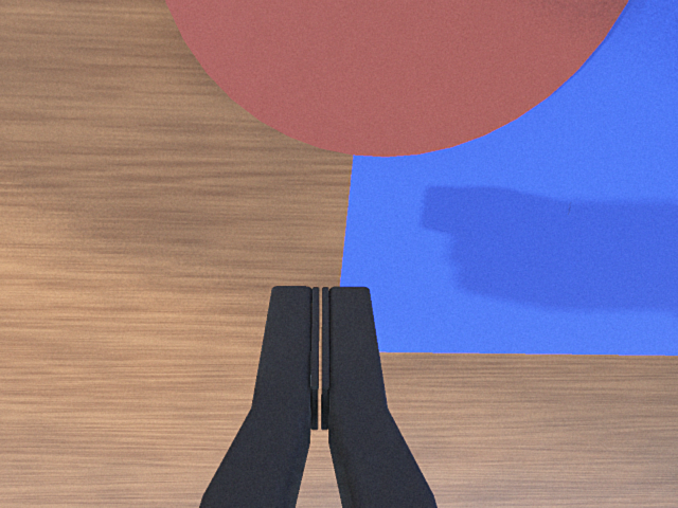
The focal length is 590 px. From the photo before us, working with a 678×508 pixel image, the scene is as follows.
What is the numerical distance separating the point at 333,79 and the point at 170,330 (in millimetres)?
126

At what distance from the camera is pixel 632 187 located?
0.177 meters

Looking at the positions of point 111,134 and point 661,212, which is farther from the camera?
point 661,212

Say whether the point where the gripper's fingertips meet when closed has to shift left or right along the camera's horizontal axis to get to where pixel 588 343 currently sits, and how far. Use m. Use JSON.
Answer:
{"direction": "right", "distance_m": 0.105}

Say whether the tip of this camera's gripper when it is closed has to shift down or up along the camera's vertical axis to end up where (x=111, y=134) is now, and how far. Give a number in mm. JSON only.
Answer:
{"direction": "up", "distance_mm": 45}

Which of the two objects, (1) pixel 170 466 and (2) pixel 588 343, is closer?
(2) pixel 588 343

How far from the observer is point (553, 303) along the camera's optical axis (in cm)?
21.9

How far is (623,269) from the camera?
0.674 ft

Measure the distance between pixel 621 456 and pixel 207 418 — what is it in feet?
0.731

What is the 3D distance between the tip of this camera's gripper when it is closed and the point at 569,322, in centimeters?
13.0

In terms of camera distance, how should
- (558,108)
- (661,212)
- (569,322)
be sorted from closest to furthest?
(558,108)
(661,212)
(569,322)

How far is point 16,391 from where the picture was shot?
25.5cm

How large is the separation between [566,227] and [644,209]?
0.077 feet

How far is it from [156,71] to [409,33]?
0.062m

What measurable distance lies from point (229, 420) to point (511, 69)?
0.207 m

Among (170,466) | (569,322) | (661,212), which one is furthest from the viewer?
(170,466)

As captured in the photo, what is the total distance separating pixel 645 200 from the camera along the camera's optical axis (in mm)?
181

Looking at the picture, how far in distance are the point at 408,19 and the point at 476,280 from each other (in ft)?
0.336

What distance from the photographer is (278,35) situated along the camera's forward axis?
0.441 ft

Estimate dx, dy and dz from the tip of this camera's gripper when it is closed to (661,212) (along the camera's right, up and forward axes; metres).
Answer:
(0.105, 0.026, 0.048)

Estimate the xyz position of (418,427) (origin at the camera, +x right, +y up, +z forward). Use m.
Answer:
(0.039, -0.085, 0.291)

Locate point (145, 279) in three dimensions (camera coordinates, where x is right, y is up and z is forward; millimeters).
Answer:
(-66, -9, 203)

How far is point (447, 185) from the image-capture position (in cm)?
17.5

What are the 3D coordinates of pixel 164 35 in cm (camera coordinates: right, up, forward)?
(-4.1, 5.1, 13.9)

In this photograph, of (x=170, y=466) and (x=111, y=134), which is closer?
(x=111, y=134)

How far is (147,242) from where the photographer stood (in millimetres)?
190

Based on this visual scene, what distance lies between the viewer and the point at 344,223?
18.6 cm
